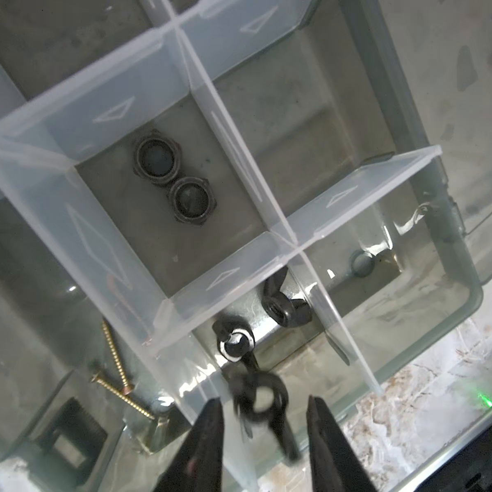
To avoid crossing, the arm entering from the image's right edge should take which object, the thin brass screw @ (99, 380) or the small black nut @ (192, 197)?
The small black nut
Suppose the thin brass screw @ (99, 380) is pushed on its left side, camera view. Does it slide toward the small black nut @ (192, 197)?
Yes
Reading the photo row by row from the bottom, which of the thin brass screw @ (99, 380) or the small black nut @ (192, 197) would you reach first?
The thin brass screw
